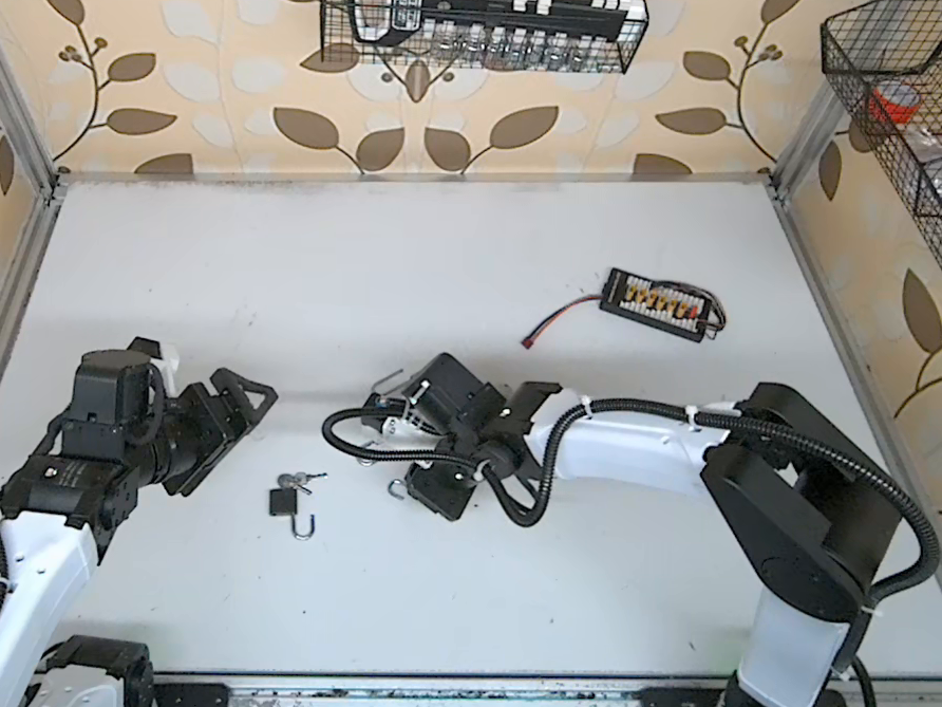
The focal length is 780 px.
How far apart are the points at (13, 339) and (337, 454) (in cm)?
57.9
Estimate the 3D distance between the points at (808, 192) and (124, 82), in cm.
106.8
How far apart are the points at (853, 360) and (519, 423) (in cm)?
67.7
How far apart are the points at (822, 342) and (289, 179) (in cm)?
79.8
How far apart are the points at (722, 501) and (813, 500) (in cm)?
6.6
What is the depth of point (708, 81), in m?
1.123
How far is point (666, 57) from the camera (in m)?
1.094
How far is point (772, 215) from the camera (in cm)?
119.2
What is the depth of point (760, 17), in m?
1.046
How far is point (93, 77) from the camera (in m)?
1.127
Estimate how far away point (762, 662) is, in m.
0.613
